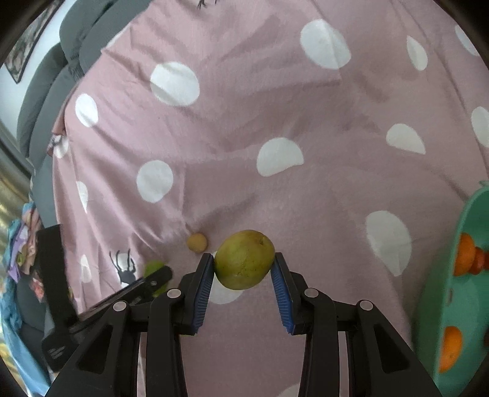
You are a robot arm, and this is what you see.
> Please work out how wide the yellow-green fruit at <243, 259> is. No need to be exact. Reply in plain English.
The yellow-green fruit at <243, 259> is approximately 3 centimeters in width.
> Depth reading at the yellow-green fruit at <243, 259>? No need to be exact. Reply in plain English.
Seen from the camera, the yellow-green fruit at <243, 259> lies at a depth of 10 centimeters.
